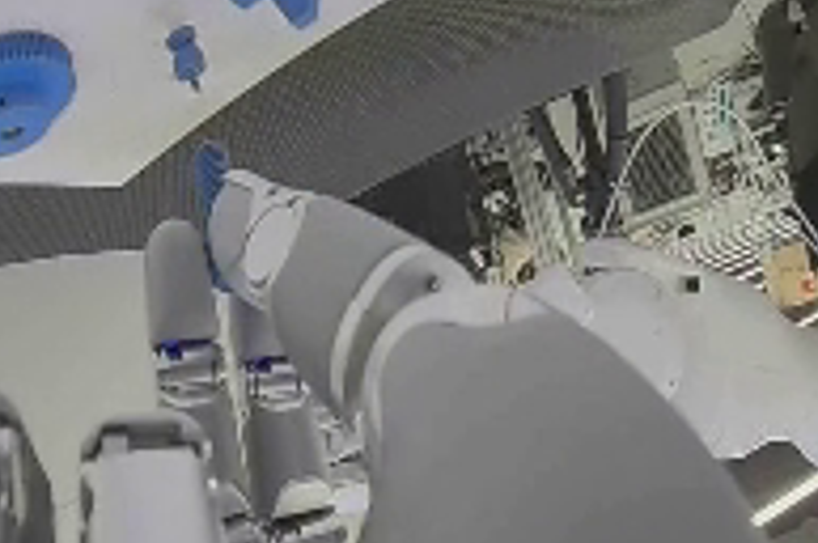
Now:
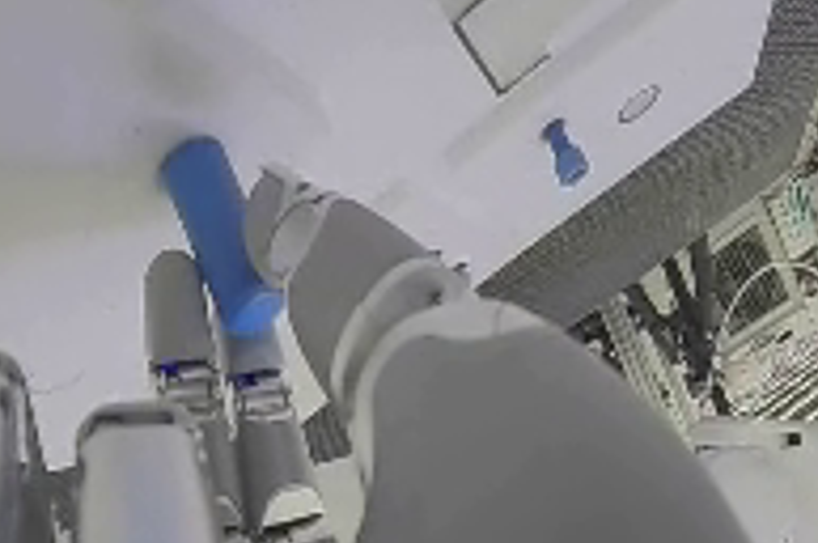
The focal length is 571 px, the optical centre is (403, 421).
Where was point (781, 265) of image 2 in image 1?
[695, 159]
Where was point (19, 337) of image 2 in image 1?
out of view
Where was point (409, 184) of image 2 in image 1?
out of view
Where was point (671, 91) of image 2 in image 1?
out of view
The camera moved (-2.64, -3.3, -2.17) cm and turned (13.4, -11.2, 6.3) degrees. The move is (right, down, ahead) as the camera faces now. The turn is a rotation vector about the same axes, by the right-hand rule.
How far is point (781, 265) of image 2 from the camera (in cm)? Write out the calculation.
Match in image 1: (695, 159)
Lens distortion: too large to triangulate
Depth by eye ~ 208.2 cm
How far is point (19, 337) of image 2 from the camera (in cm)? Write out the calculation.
Match in image 1: out of view, so can't triangulate
Depth by eye ~ 15.6 cm
